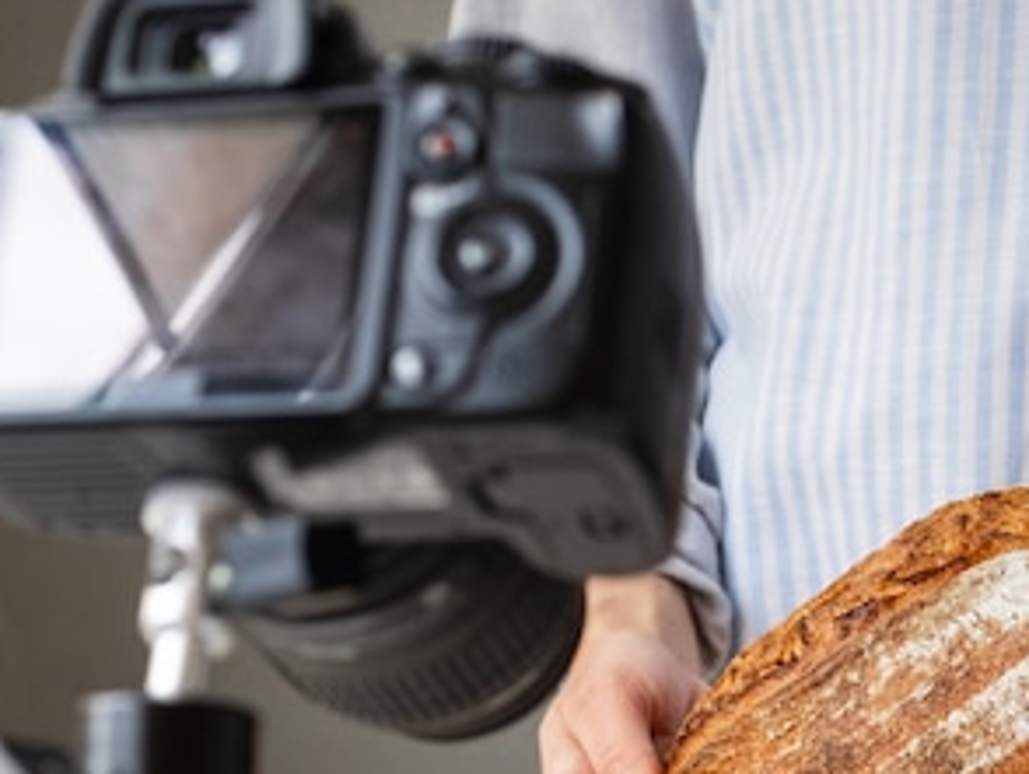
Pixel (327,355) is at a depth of 26.4in.
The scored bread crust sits 39.4in from the camera.
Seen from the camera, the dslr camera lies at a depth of 26.4in.
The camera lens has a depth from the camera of 28.1in.
